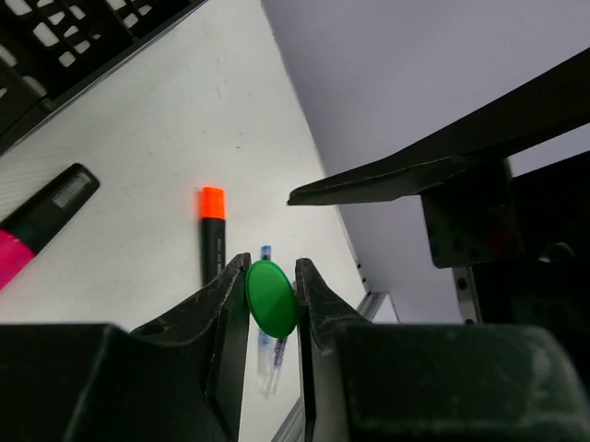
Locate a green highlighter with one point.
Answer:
[271,299]

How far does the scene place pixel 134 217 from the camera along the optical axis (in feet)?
0.983

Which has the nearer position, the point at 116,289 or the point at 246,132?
the point at 116,289

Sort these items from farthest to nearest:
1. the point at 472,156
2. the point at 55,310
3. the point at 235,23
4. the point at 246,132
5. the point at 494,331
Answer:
the point at 235,23
the point at 246,132
the point at 55,310
the point at 472,156
the point at 494,331

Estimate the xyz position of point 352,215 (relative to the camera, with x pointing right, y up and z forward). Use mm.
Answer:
(119, 16, 671)

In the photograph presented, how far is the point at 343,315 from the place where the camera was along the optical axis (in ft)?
0.270

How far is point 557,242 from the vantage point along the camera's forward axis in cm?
14.1

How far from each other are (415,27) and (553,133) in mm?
497

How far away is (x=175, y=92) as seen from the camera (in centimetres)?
36.7

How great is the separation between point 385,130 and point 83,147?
465 millimetres

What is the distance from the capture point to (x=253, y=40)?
0.510 meters

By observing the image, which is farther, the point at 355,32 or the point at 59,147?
the point at 355,32

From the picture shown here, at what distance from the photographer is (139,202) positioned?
1.007 ft

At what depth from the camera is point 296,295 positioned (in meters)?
0.100

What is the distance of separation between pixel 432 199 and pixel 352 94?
0.467 m

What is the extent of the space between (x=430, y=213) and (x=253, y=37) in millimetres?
438

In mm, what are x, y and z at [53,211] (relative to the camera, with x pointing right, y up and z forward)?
(-154, 9, 236)

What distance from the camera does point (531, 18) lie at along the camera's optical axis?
470 millimetres
